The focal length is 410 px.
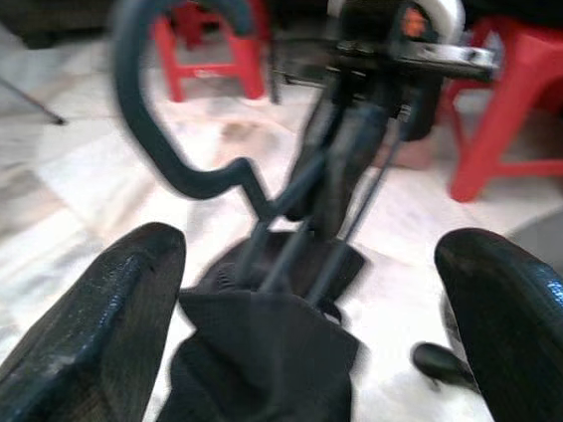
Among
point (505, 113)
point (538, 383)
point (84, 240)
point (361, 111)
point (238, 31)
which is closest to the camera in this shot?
point (538, 383)

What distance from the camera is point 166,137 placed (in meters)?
0.104

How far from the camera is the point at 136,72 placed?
9.3 centimetres

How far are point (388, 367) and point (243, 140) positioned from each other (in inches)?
30.73

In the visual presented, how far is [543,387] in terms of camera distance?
0.204ft

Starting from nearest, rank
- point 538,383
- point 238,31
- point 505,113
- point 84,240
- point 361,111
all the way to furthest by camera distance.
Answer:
point 538,383 → point 238,31 → point 361,111 → point 505,113 → point 84,240

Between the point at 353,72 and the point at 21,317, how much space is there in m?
1.116

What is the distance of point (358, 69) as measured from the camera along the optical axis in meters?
0.196

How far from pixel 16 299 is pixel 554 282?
123.5 cm

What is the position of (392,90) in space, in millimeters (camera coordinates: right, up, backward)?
(54, 59, -195)

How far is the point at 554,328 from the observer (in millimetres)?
61

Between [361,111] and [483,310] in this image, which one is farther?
[361,111]

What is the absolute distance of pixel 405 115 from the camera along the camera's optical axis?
8.64 inches

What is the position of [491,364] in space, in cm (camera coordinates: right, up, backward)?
(4.1, -3.0, -7.6)

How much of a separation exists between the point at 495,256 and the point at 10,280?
1264mm

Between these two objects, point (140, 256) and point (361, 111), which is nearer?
point (140, 256)

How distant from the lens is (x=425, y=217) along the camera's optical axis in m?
1.037

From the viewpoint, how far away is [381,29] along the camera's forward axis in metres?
0.187

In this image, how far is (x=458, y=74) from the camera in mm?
185

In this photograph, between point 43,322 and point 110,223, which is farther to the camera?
point 110,223

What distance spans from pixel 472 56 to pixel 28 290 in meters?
1.178

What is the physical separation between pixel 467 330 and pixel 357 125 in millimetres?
113

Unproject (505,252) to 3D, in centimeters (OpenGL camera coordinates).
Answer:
(4.4, -0.8, -7.9)
